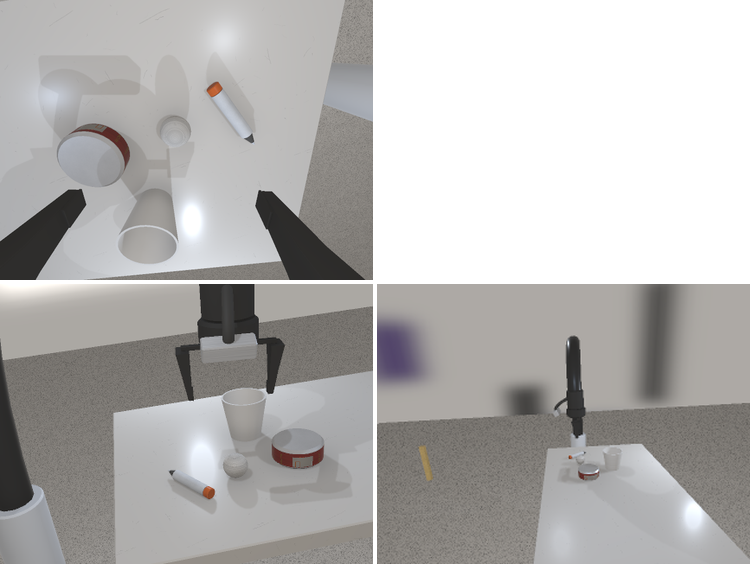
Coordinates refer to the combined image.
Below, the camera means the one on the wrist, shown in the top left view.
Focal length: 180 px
[INFO] camera range to the cup at (148, 238): 27.6 cm
[INFO] camera range to the can at (94, 155): 22.2 cm
[INFO] camera range to the marker at (230, 111): 21.8 cm
[INFO] camera range to the ball at (175, 131): 20.6 cm
[INFO] camera range to point (219, 80): 21.9 cm
[INFO] camera range to point (49, 92): 22.1 cm
[INFO] nearest to cam (point (216, 276)|point (230, 6)): point (230, 6)
[INFO] farther one between point (355, 33) and point (297, 187): point (355, 33)
